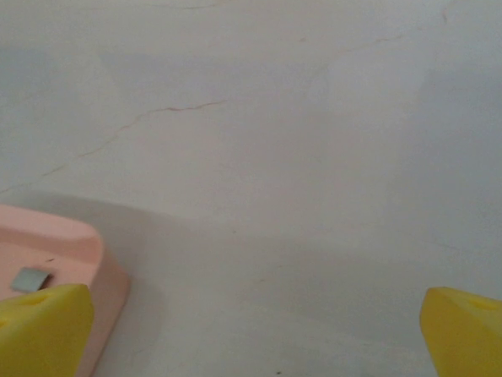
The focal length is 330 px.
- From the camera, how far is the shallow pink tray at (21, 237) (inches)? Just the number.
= 7.8
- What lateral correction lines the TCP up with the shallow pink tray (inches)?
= left 5.6
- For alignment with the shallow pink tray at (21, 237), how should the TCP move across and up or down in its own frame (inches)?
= left 5.6; down 1.8
